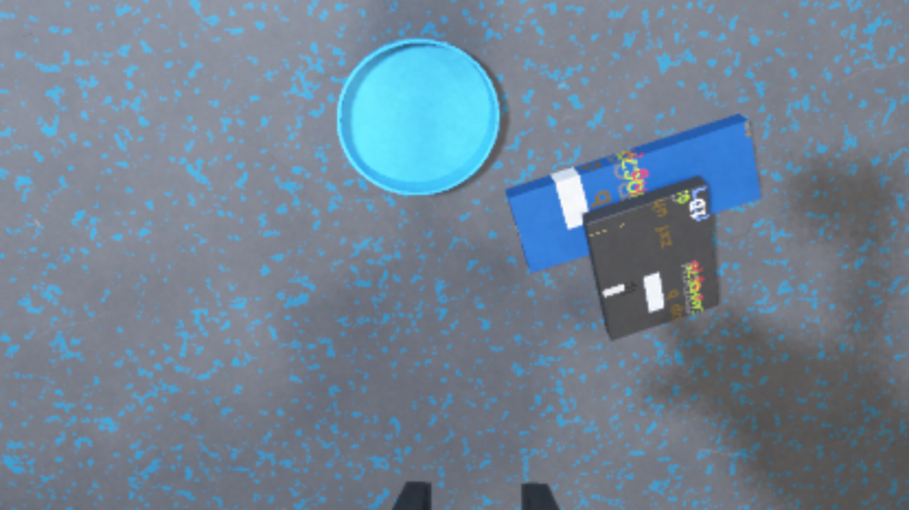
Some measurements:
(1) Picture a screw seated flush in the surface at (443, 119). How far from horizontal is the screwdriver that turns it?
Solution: about 90°
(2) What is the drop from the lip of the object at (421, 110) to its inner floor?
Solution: about 9 millimetres
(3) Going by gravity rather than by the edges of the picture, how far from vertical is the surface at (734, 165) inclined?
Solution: about 90°
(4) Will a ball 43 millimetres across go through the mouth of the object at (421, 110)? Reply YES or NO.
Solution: YES
